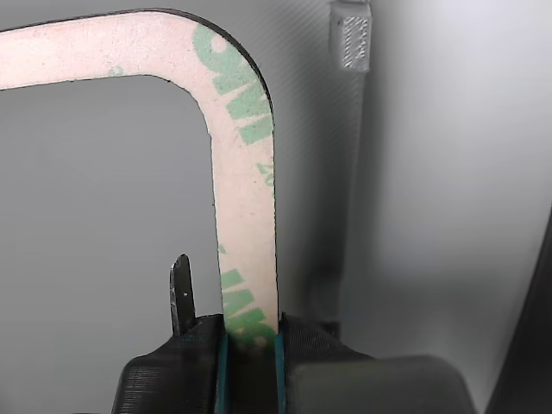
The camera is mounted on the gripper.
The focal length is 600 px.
[request] Between the point at <85, 134> and the point near <104, 215>, how far is it? Use mm.
[reply] 26 millimetres
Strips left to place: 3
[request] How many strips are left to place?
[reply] There are 3 strips left to place.
[request] Would the point near <104, 215> be more than 70 millimetres from the camera in this shot?
[reply] yes
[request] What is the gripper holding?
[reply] It is holding a bent, pale pinkish strip with green printing on it.
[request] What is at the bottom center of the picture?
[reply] Dark gripper jaws
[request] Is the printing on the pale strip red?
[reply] No, the printing on the strip is green.
